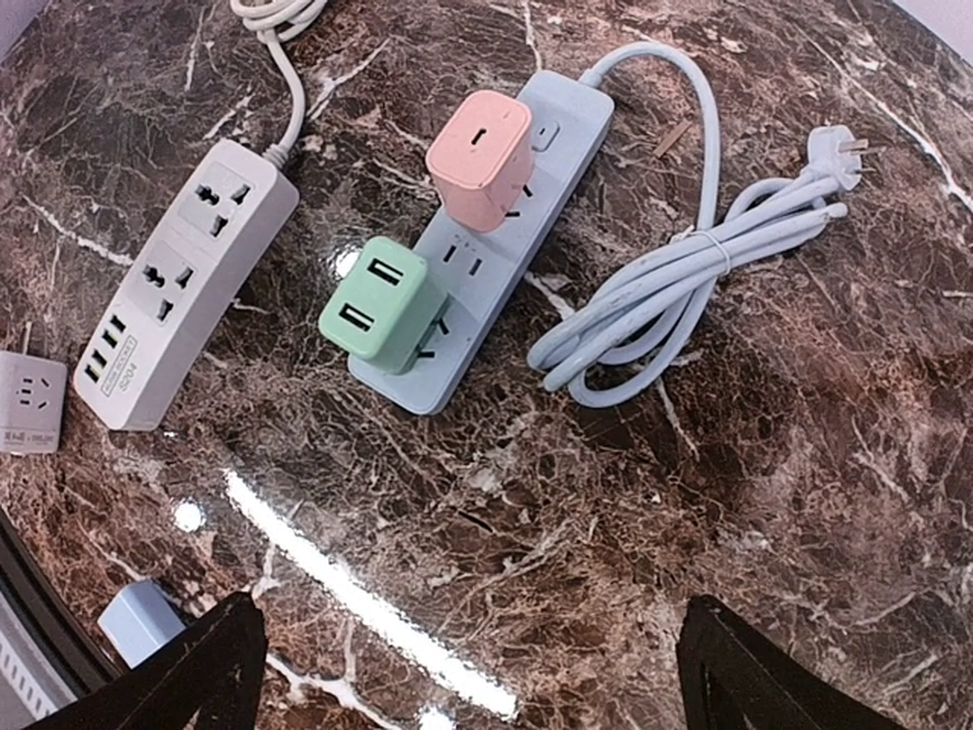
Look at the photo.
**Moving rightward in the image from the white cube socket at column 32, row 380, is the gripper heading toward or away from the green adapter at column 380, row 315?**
toward

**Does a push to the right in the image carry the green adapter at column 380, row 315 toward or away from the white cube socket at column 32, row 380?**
away from

